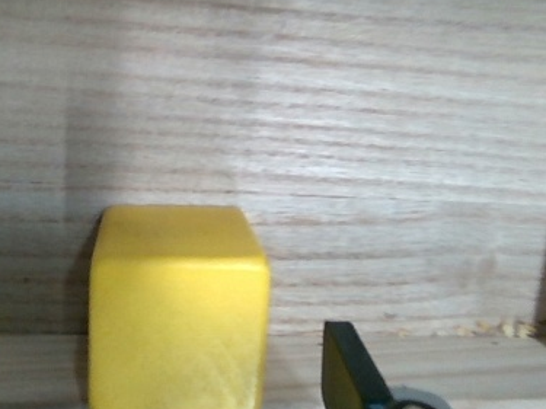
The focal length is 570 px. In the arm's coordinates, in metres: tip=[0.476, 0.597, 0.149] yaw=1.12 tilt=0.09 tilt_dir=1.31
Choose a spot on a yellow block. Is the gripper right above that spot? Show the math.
Yellow block: pixel (178, 275)
Going straight down, the gripper lands at: (163, 333)
Error right in the image ≈ 0.005 m
Error up in the image ≈ 0.022 m
Image right, in the arm's axes = (cos(yaw), sin(yaw)) = (cos(1.12), sin(1.12)) = (0.436, 0.900)
Image up, in the arm's axes = (-sin(yaw), cos(yaw)) = (-0.900, 0.436)
Move = error right × image right + error up × image up = 0.005 × (0.436, 0.900) + 0.022 × (-0.900, 0.436) = (-0.018, 0.014) m
Goal = tip + move = (0.476, 0.597) + (-0.018, 0.014) = (0.458, 0.611) m
Length of the move = √((-0.018)² + 0.014²) = 0.023 m
Lined up (within 0.02 m)? 0.023 ≥ 0.02, so no
